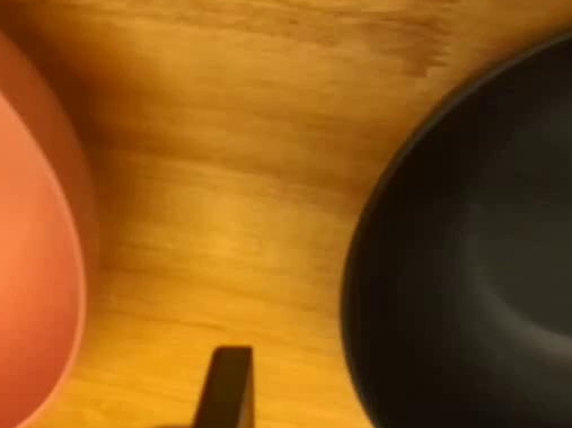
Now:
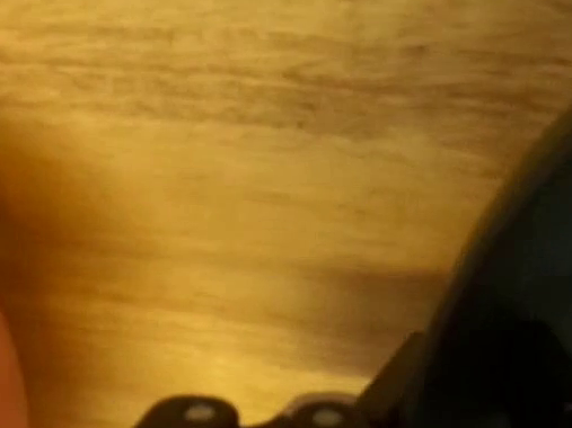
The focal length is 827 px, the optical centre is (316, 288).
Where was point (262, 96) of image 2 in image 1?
[262, 13]
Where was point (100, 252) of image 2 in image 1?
[146, 118]
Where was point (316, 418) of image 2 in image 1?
on the gripper
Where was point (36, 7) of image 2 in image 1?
out of view
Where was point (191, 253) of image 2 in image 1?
[208, 120]
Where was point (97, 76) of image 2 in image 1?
out of view
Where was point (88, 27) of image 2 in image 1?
out of view
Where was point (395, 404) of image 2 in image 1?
on the gripper
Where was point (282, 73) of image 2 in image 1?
out of view
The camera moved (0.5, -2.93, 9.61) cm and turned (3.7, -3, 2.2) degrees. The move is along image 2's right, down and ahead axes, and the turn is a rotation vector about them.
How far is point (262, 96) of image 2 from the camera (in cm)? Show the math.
Same point in image 1: (262, 13)
Lens distortion: small
Without the rotation = (262, 13) rotated by (-3.7, 3, -2.2) degrees = (297, 73)
Shift in x = 297 - 262 = 35 px
Pixels from centre = 297 - 316 = -19 px
Depth = (focal length * move right - pixels from centre * move ahead) / shift = (827 * 0.5 - (-19) * 9.61) / 35 = (413.5 - (-182.59)) / 35 = 596.09 / 35 = 17.0 cm
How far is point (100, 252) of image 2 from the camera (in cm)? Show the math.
Same point in image 1: (146, 118)
Lens distortion: small
Without the rotation = (146, 118) rotated by (-3.7, 3, -2.2) degrees = (187, 180)
Shift in x = 187 - 100 = 87 px
Pixels from centre = 187 - 316 = -129 px
Depth = (focal length * move right - pixels from centre * move ahead) / shift = (827 * 0.5 - (-129) * 9.61) / 87 = (413.5 - (-1239.69)) / 87 = 1653.19 / 87 = 19.0 cm
